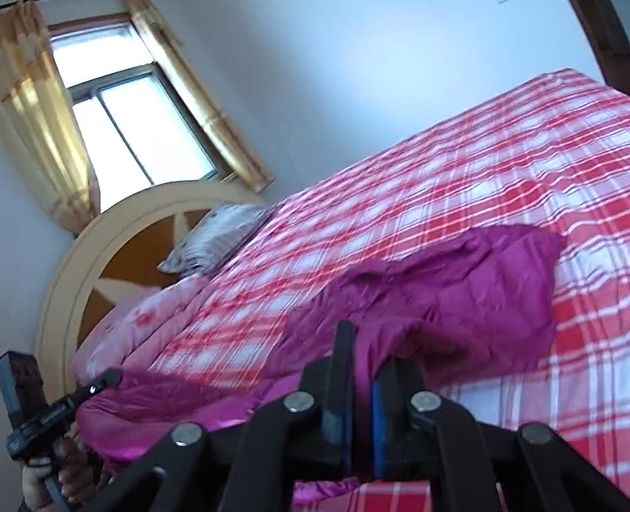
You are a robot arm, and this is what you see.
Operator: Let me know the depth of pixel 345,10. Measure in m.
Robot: 1.8 m
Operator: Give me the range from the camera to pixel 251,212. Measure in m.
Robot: 1.6 m
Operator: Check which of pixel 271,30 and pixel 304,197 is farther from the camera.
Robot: pixel 271,30
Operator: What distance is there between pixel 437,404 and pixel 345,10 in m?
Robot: 2.4 m
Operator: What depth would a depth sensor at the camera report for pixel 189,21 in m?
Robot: 2.1 m
